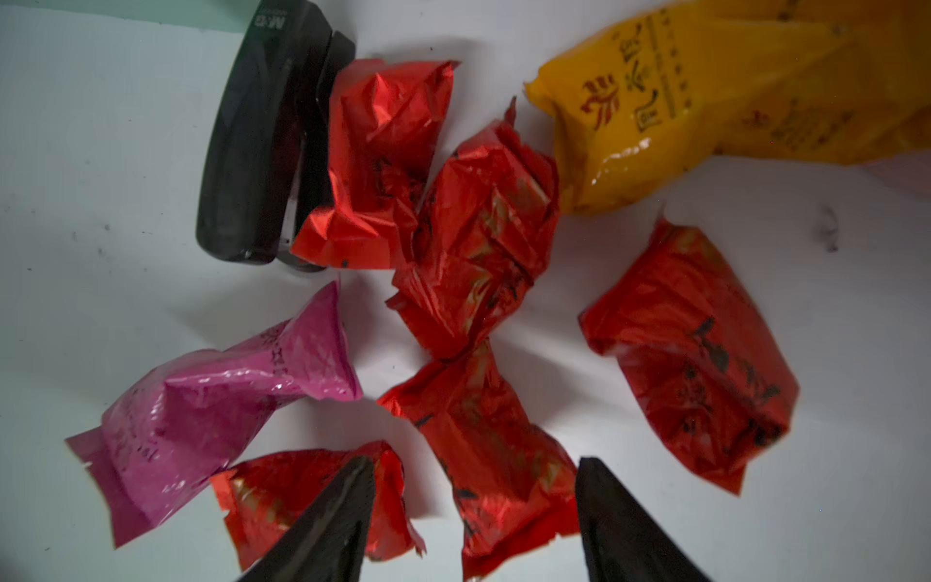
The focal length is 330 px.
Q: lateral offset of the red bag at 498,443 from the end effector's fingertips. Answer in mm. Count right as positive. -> 11
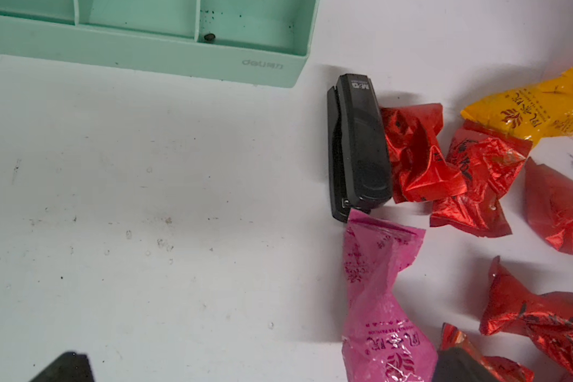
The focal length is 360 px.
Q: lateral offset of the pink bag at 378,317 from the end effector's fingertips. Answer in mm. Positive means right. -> 63
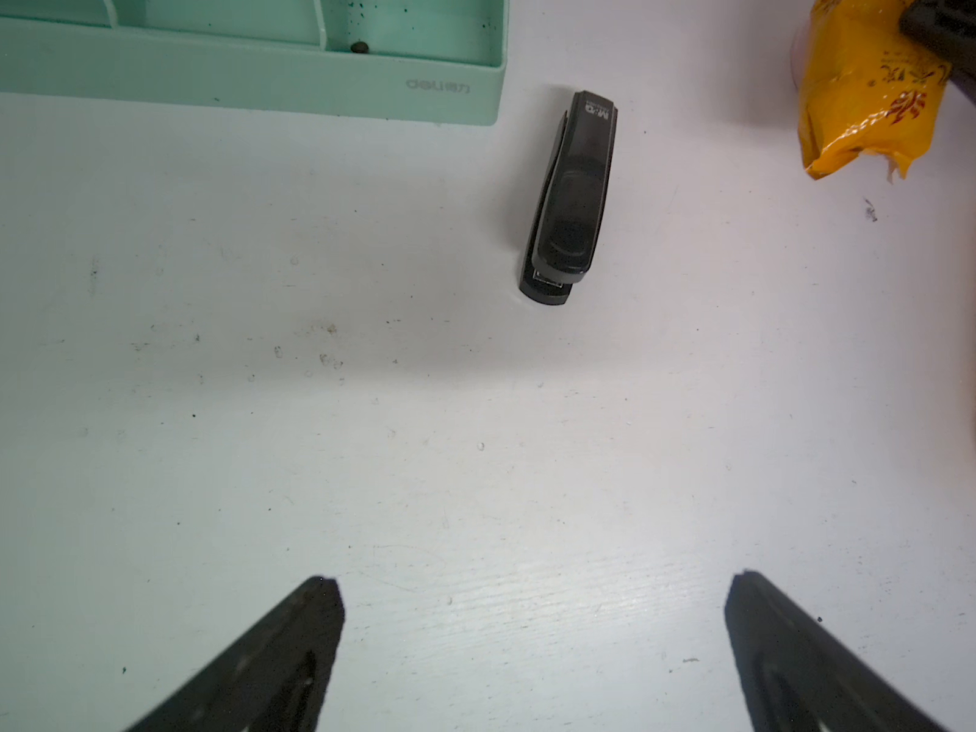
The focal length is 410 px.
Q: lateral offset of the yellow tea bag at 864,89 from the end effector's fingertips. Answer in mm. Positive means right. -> 139
